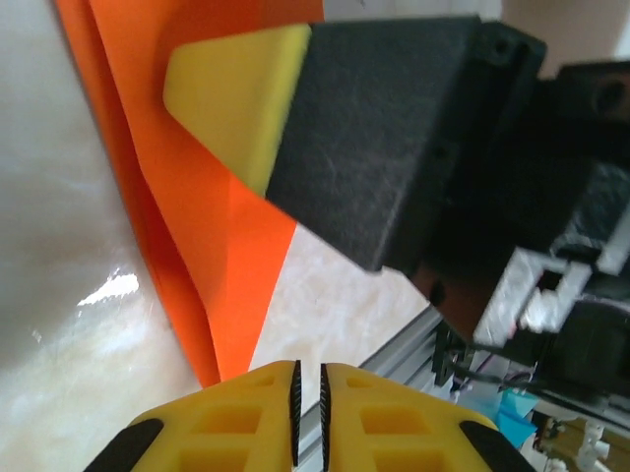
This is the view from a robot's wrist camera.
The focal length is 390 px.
In camera coordinates, the surface at (450, 162) has a depth of 92 millimetres.
The distance between the lens and the surface at (31, 404) is 99 millimetres.
Taking depth into account, the surface at (68, 67) and the surface at (338, 38) are 62 millimetres apart.
Judging by eye, the surface at (581, 84) is 82 millimetres from the camera.
